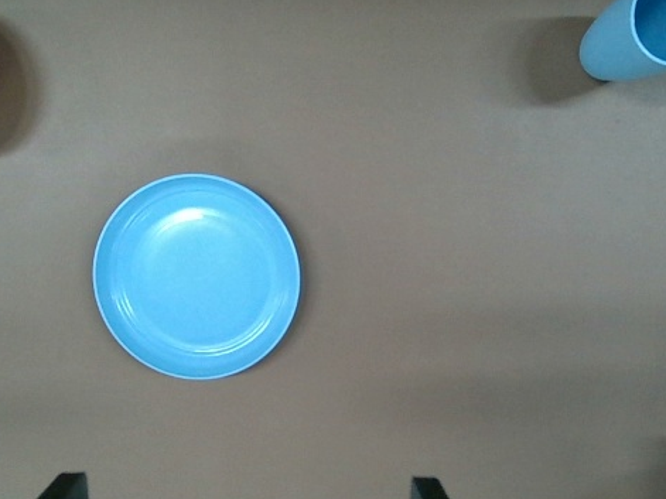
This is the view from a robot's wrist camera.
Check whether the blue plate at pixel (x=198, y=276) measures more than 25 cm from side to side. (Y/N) N
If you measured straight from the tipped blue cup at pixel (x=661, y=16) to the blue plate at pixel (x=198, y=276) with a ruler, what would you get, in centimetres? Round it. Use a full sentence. Measured in 3D, the distance from the tipped blue cup at pixel (x=661, y=16) to the blue plate at pixel (x=198, y=276) is 47 cm.
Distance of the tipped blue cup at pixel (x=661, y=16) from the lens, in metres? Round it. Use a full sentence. The camera sees the tipped blue cup at pixel (x=661, y=16) at a depth of 0.47 m.
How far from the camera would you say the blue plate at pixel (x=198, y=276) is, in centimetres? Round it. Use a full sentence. From where the picture was taken, the blue plate at pixel (x=198, y=276) is about 54 cm away.
